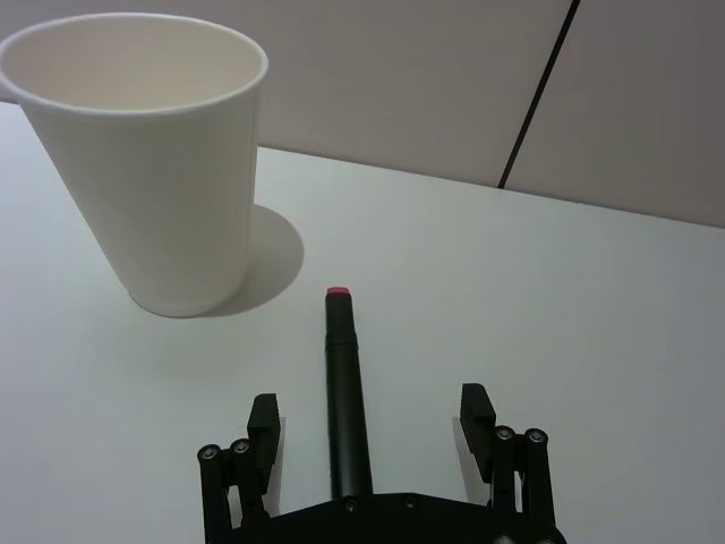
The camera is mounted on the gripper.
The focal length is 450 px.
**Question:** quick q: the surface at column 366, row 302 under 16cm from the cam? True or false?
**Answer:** False

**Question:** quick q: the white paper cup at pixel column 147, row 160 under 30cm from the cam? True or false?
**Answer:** True

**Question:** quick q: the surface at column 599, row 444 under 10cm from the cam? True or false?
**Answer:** False

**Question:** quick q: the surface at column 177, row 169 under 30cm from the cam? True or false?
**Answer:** True

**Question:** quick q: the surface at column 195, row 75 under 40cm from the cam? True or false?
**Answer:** True

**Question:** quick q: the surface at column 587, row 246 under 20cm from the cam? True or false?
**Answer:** False

